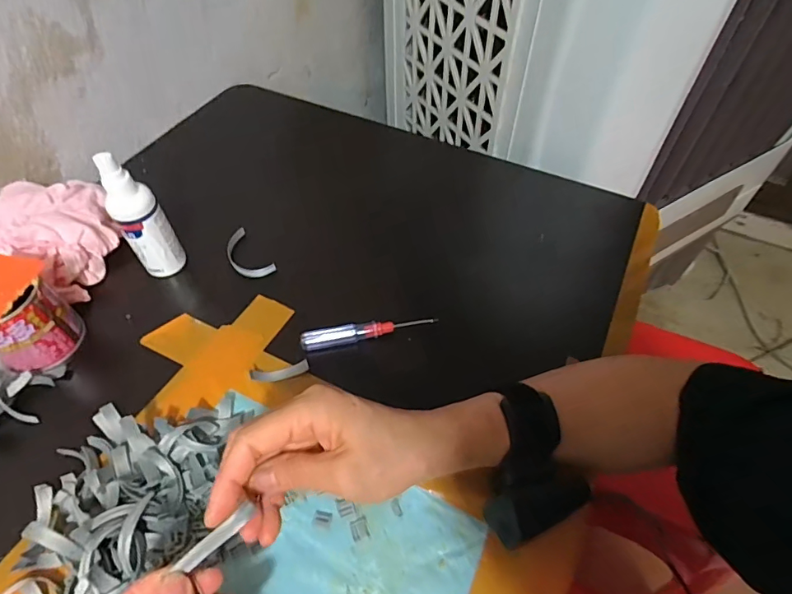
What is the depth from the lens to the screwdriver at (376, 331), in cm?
41.6
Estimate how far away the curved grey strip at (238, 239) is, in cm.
47.4
